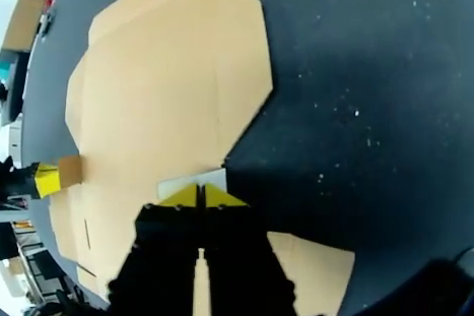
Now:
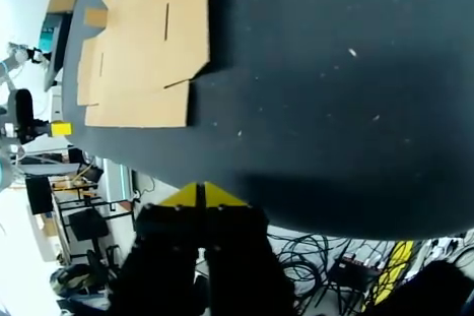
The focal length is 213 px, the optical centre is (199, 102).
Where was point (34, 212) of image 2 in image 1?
[0, 258]
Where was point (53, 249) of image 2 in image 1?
[20, 285]
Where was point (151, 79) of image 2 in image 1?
out of view
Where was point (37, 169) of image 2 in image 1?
[0, 216]
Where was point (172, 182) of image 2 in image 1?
out of view
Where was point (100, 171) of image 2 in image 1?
hidden
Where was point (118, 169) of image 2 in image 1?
hidden
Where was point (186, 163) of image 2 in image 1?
out of view
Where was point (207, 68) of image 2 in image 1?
out of view
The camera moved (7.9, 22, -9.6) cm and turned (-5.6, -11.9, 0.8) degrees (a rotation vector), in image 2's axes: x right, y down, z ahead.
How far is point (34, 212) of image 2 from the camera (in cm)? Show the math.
Match in image 1: (0, 258)
Lens distortion: too large to triangulate
Depth ≈ 131.7 cm
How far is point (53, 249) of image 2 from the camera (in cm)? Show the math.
Match in image 1: (20, 285)
Lens distortion: too large to triangulate
Depth ≈ 209.3 cm
